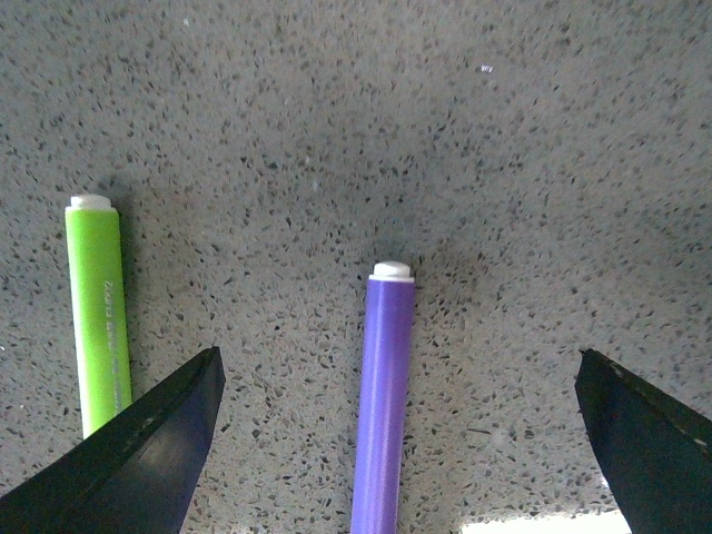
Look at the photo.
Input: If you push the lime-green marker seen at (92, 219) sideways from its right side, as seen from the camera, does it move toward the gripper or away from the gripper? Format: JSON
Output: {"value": "away from the gripper"}
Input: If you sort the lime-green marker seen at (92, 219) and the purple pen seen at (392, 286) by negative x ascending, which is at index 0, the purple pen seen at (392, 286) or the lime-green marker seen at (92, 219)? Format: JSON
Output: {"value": "the purple pen"}
